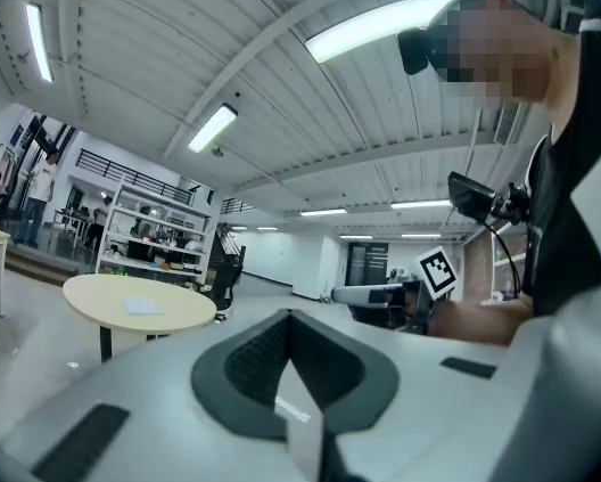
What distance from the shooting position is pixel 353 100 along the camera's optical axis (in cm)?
150.2

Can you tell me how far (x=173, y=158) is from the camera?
2.942 m

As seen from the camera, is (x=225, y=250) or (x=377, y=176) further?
(x=225, y=250)

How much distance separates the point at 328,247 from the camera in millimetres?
5740

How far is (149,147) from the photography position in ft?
8.213

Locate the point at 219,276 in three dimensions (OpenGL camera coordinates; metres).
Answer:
(-1.116, -0.501, -2.219)

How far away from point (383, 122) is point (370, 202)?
2.429 meters

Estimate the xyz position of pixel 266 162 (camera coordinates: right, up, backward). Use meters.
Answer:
(-0.624, 1.468, -2.968)

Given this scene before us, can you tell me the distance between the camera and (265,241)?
660.1 centimetres

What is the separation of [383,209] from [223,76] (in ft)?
13.177

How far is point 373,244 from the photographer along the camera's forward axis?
602.3 cm

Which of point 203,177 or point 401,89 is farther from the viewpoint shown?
point 203,177

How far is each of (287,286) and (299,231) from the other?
6.781 feet

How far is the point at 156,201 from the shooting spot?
8.959 ft

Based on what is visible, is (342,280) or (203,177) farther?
(342,280)

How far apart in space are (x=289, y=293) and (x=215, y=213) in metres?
3.798

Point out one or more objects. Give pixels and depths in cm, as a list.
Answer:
- book (140, 307): 69.1 cm

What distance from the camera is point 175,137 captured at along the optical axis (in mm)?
2068
